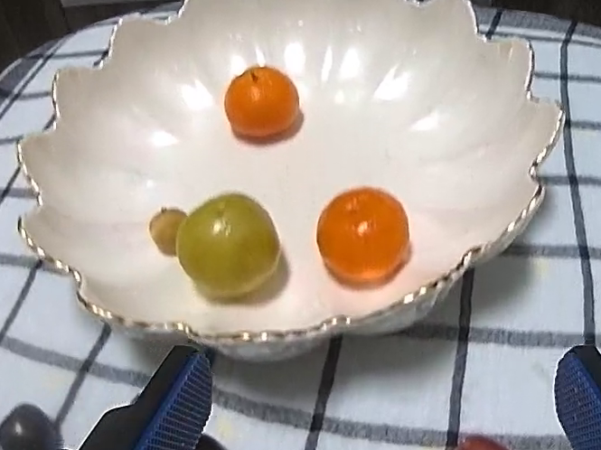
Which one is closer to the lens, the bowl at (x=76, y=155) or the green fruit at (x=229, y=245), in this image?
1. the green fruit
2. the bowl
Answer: 1. the green fruit
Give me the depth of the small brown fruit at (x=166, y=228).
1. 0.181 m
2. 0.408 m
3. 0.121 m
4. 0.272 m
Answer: 4. 0.272 m
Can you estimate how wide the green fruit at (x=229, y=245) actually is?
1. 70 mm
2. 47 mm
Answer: 2. 47 mm
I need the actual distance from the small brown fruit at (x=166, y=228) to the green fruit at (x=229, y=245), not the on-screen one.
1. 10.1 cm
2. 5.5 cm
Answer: 2. 5.5 cm
